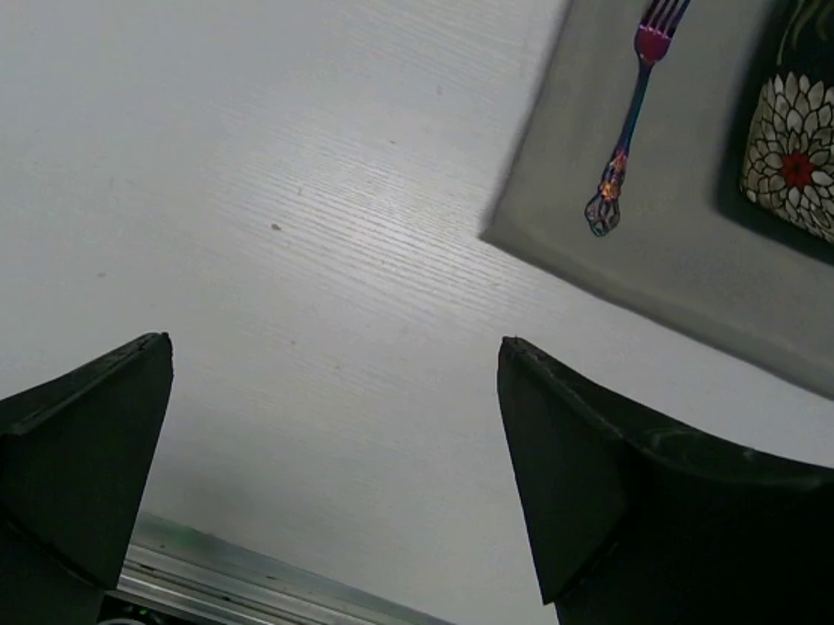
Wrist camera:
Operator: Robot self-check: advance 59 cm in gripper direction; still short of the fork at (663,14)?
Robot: no
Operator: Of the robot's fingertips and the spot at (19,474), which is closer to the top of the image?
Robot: The robot's fingertips are closer to the top edge than the spot at (19,474).
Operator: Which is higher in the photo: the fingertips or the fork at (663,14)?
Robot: In the photo, the fork at (663,14) appears higher than the fingertips.
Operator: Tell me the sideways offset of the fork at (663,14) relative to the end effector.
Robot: Close to 23.2 cm right.
